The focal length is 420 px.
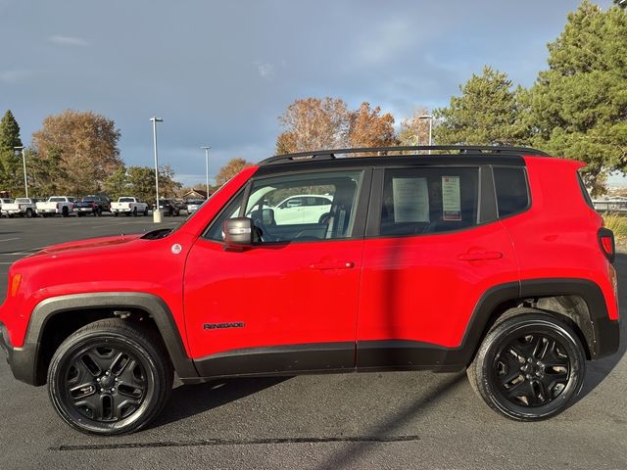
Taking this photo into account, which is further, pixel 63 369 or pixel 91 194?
pixel 91 194

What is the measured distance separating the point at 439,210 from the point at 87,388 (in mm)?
2756

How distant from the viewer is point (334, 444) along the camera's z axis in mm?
2744

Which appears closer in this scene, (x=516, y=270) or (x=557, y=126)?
(x=516, y=270)

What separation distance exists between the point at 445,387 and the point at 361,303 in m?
1.33

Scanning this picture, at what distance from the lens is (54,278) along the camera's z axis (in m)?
2.76

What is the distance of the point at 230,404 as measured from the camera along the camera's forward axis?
3287mm

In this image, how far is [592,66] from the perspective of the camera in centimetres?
1733

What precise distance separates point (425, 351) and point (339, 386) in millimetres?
986

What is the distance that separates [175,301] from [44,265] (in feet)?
3.01

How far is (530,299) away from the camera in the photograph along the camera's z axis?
3.07 metres

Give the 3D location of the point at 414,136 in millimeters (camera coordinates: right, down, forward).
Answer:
(10345, -10045, 42938)

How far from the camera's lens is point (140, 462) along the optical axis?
8.48 feet

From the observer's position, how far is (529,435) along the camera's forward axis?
2.85 metres

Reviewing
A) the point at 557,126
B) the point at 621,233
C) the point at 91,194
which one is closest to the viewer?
the point at 621,233

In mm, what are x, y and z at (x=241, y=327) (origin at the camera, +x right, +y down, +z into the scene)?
(-478, 615, 2795)

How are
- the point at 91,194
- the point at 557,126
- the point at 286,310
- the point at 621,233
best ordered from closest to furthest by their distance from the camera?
the point at 286,310
the point at 621,233
the point at 557,126
the point at 91,194

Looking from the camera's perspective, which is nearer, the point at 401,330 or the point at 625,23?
the point at 401,330

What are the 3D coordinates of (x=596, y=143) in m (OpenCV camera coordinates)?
(9.86, -3.20, 14.68)

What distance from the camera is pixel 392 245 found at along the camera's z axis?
287cm

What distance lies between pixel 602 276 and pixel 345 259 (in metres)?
1.82

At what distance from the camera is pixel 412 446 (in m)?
2.71

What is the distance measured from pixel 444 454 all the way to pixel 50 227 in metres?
24.9
